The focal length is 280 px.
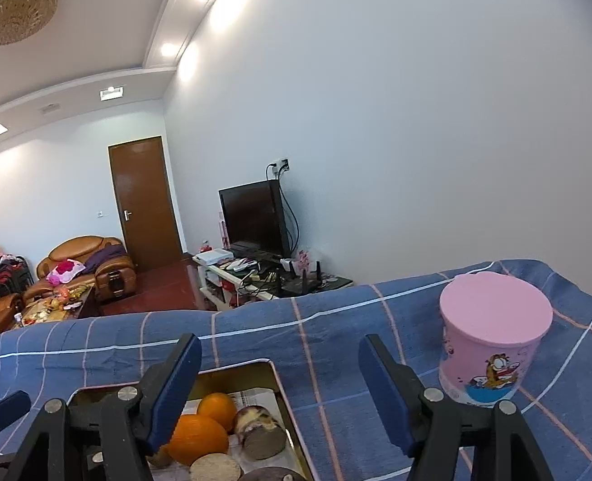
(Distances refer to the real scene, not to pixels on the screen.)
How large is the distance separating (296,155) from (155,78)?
121.04 inches

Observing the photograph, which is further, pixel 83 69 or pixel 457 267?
pixel 83 69

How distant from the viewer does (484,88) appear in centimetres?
63.7

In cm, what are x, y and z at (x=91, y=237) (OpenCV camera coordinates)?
(-285.2, -11.0, 313.4)

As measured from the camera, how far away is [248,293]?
146.6 centimetres

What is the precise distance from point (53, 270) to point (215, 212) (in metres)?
2.226

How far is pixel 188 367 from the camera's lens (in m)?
0.091

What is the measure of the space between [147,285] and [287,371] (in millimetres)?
3477

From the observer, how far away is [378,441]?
16.1 centimetres

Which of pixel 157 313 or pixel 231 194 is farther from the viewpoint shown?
pixel 231 194

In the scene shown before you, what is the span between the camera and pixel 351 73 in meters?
1.056

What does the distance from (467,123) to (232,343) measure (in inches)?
36.92

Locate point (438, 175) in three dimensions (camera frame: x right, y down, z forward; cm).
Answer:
(50.9, -24.2, 88.5)

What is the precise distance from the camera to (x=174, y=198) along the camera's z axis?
13.359ft

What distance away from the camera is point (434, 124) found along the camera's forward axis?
83.6 centimetres

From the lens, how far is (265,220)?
1634 millimetres

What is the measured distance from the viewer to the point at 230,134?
209.8cm

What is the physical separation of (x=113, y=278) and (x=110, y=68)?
2690 mm

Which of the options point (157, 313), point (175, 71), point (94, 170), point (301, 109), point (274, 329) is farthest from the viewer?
point (94, 170)

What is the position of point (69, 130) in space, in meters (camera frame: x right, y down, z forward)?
(-3.419, -1.823, 2.974)

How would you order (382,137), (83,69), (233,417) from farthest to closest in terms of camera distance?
(83,69) > (382,137) > (233,417)

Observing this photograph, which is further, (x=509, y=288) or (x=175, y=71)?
(x=175, y=71)

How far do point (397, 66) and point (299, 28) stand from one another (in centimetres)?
68.6
